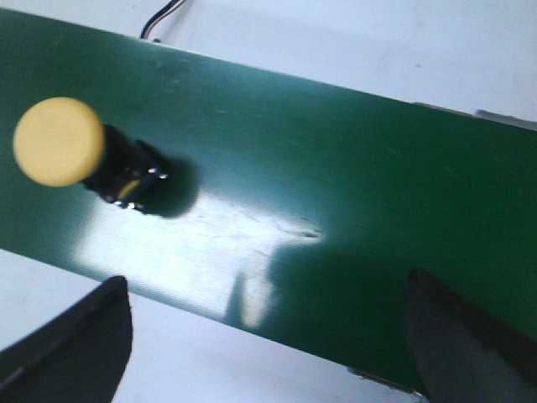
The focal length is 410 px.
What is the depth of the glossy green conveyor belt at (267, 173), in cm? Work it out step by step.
Physical span ≈ 14.3 cm
Endpoints: (233, 325), (290, 77)
Apparent span = √((290 − 233)² + (325 − 77)²) = 254 px
Depth = focal length × physical span ÷ apparent span = 410 × 14.3 ÷ 254 = 23.1 cm
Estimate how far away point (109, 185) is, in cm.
19.8
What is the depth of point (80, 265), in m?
0.24
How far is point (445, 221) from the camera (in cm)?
22.1
